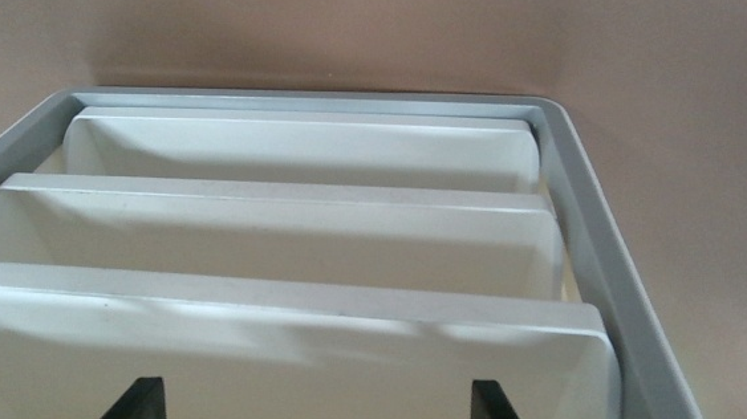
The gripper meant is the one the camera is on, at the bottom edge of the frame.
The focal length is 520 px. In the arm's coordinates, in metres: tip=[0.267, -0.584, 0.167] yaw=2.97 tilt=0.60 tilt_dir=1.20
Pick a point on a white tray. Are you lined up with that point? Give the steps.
White tray: pixel (378, 238)
Going straight down, the gripper lands at: (328, 361)
Error right in the image ~ 0.011 m
Error up in the image ~ -0.001 m
Image right, in the arm's axes = (cos(yaw), sin(yaw)) = (cos(2.97), sin(2.97)) = (-0.985, 0.171)
Image up, in the arm's axes = (-sin(yaw), cos(yaw)) = (-0.171, -0.985)
Move = error right * image right + error up * image up = 0.011 * (-0.985, 0.171) + (-0.001) * (-0.171, -0.985) = (-0.011, 0.003) m
New position = tip + move = (0.267, -0.584) + (-0.011, 0.003) = (0.256, -0.581) m
Length of the move = sqrt((-0.011)**2 + 0.003**2) = 0.011 m
Lined up (within 0.02 m)? 0.011 < 0.02, so yes
